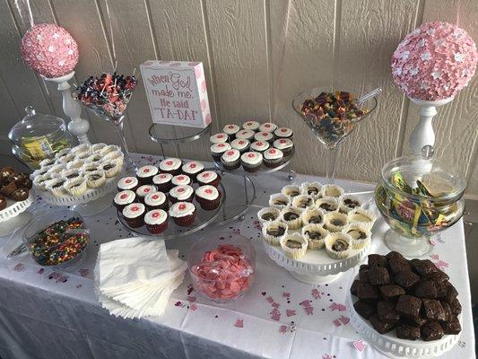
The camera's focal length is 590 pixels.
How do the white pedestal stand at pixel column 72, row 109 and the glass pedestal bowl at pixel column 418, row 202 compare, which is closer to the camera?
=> the glass pedestal bowl
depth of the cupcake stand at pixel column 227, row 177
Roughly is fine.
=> 198 cm
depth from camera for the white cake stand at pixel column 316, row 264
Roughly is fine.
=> 145 cm
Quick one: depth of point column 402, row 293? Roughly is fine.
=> 130 cm
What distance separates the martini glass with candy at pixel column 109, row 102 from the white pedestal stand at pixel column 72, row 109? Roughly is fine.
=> 28 cm
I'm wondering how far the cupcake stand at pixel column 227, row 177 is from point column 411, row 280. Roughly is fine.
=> 82 cm
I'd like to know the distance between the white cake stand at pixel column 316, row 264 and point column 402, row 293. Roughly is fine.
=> 23 cm
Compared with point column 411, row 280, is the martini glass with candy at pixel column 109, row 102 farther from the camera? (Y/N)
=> Y
